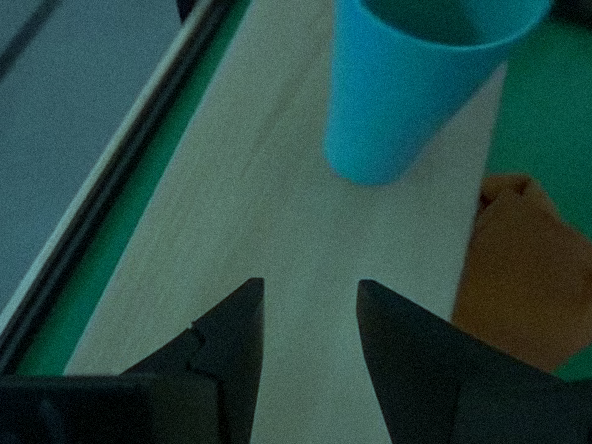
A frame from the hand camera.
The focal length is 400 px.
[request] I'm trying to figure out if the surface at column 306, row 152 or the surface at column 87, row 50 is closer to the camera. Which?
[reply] surface at column 306, row 152
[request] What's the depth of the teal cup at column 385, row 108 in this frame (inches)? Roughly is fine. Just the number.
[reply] 7
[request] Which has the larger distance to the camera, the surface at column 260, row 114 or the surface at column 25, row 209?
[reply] surface at column 25, row 209
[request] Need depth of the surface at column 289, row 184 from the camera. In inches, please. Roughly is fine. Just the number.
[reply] 10
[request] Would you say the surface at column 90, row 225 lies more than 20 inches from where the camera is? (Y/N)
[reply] N
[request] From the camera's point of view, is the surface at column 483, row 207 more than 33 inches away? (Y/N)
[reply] N
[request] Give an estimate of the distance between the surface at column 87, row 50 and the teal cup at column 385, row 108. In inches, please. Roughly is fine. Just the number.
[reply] 62
